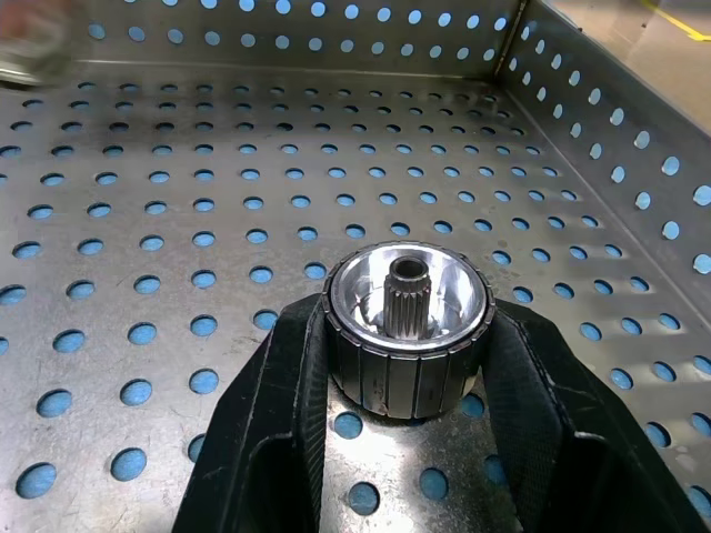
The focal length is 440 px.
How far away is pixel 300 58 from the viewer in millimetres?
202

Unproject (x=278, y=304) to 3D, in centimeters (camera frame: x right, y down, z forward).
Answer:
(-1.8, 1.0, 11.5)

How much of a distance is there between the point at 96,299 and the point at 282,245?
5.0cm

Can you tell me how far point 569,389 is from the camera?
6.4 centimetres

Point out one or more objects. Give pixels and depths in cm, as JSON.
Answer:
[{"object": "roller", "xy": [406, 324], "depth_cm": 8.8}]

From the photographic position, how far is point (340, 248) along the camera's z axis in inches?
5.20

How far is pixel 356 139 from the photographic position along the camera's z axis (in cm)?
17.2

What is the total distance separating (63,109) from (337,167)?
10.3 centimetres

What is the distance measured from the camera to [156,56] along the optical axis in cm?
18.6

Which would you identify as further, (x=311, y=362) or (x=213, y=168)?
(x=213, y=168)

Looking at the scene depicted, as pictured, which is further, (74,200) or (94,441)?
(74,200)

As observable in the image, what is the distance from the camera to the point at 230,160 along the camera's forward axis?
0.501ft

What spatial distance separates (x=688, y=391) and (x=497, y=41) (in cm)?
17.9

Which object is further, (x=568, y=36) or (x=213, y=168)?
(x=568, y=36)

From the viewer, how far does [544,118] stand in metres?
0.197

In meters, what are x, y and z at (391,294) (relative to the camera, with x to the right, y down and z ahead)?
(0.009, 0.005, 0.087)

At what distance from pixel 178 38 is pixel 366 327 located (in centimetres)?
16.3

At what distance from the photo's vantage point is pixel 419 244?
9.8cm
